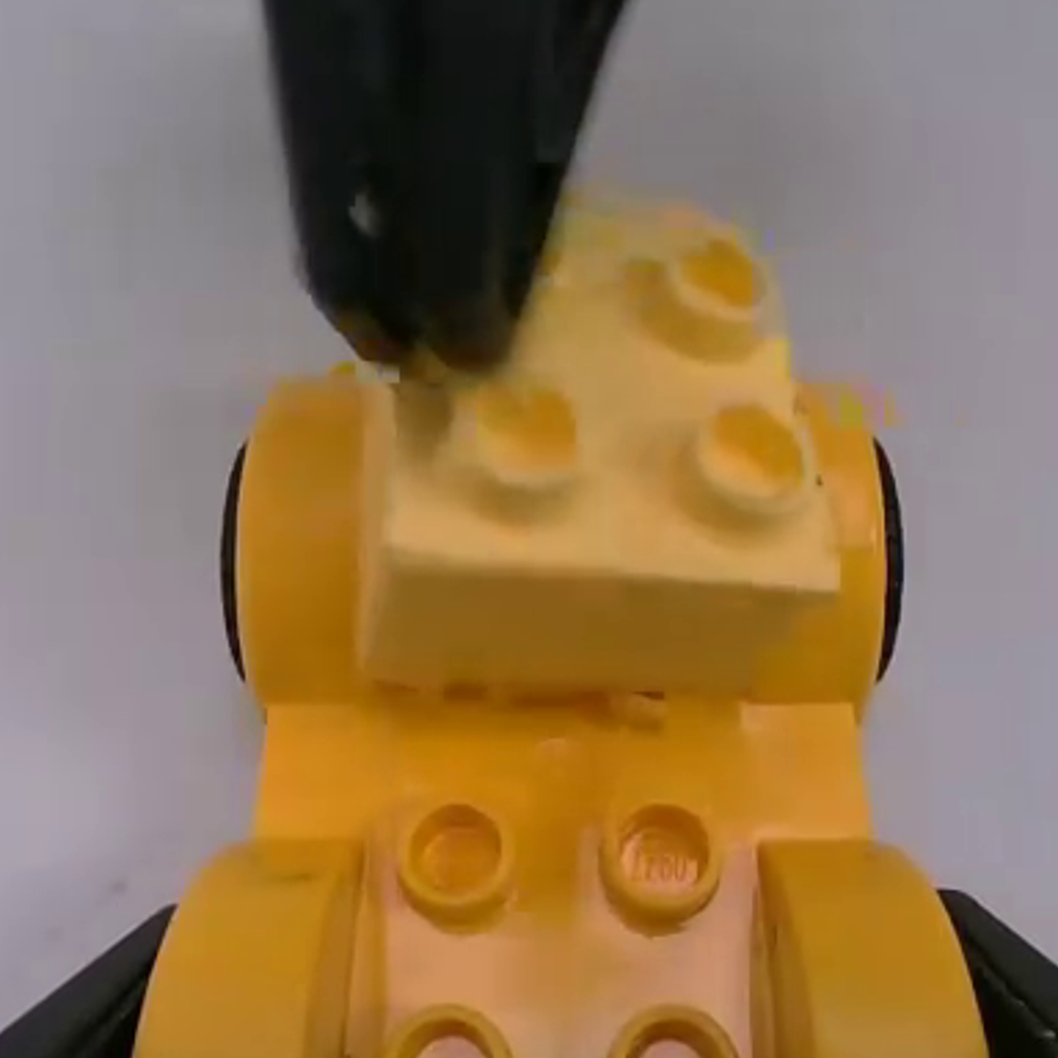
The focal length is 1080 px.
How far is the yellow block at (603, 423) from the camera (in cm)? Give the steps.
Real size ≈ 3.8 cm
Edge pixels: (600, 691), (607, 209)
Size in pixels = √((607 − 600)² + (691 − 209)²) = 482 px
Depth = focal length × real size / size in pixels = 1080 × 3.8 / 482 = 8.5 cm
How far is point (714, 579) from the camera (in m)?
0.07
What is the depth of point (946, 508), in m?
0.13
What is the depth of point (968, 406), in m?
0.14
